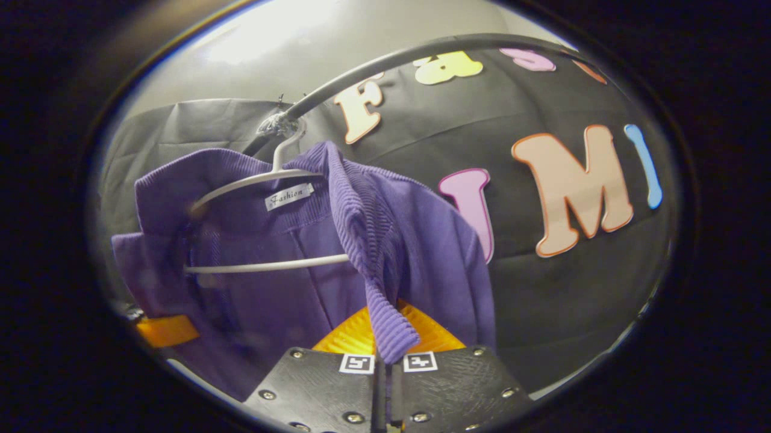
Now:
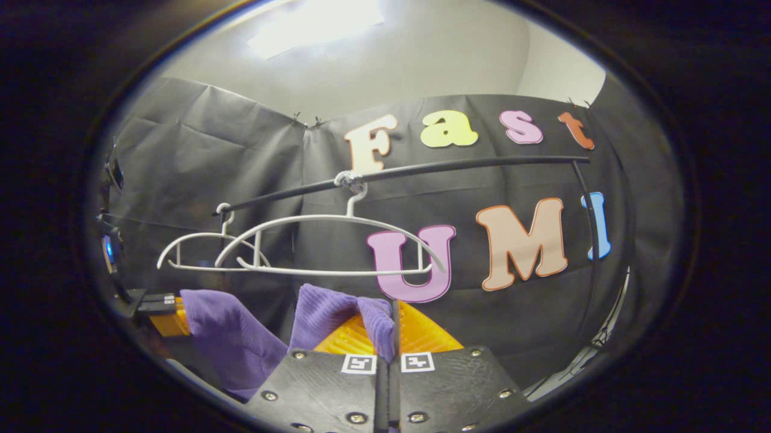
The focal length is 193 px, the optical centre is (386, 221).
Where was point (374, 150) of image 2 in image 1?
[367, 103]
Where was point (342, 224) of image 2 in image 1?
hidden
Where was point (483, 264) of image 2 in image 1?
[535, 219]
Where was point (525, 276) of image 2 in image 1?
[590, 233]
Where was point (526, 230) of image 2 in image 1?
[582, 164]
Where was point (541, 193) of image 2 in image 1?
[582, 121]
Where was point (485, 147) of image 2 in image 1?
[496, 74]
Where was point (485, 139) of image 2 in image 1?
[492, 67]
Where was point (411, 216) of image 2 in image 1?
[426, 165]
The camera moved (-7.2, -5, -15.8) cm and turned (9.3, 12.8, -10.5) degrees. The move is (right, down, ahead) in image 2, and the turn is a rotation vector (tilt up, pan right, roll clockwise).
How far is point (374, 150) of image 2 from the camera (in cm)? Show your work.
Match in image 1: (367, 103)
Lens distortion: too large to triangulate
Estimated depth ≈ 77.7 cm
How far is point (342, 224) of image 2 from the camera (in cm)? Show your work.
Match in image 1: hidden, so can't triangulate
Estimated depth ≈ 71.0 cm
